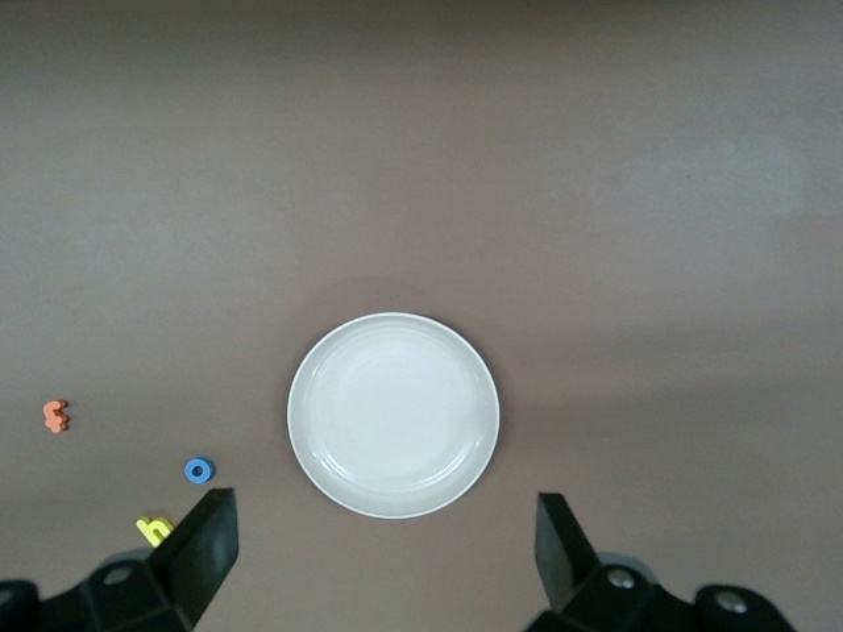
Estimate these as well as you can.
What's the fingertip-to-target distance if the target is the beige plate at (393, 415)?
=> 33.5cm
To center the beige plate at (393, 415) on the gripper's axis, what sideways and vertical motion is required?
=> 1.7cm left; 7.3cm down
